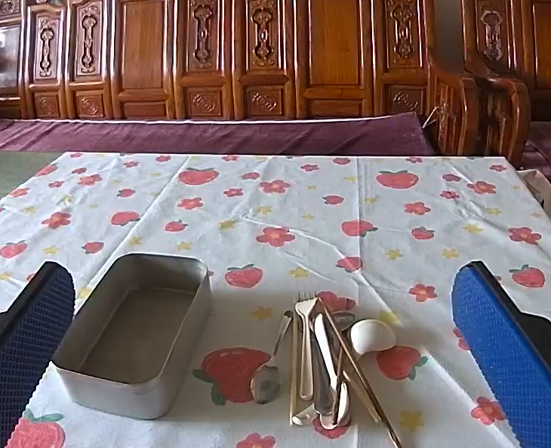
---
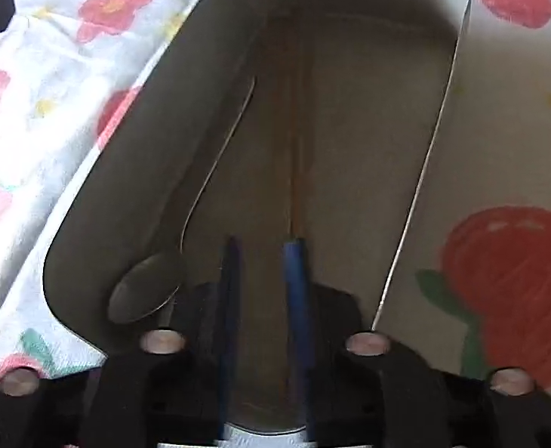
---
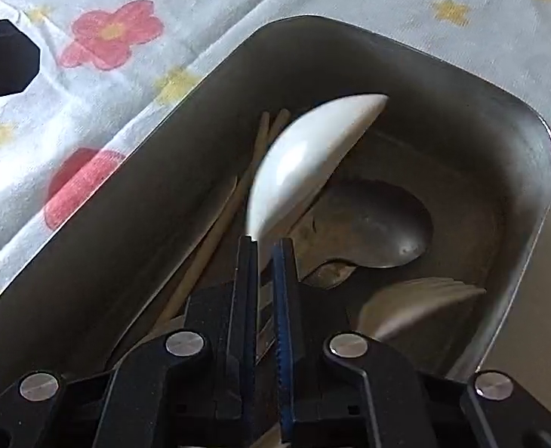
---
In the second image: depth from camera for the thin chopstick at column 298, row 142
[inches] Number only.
8.6
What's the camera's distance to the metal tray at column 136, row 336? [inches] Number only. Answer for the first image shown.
20.2
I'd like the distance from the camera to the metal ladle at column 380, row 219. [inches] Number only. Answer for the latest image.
6.9
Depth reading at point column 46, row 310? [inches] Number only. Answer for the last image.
5.6
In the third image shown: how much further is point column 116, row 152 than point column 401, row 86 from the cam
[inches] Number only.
1.7
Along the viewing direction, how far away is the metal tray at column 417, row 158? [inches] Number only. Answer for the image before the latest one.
8.0
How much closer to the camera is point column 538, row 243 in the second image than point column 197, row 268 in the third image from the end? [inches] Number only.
15.1
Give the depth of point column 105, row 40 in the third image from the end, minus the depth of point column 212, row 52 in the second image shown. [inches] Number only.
54.6
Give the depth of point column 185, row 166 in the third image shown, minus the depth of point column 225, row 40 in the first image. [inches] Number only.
-53.5
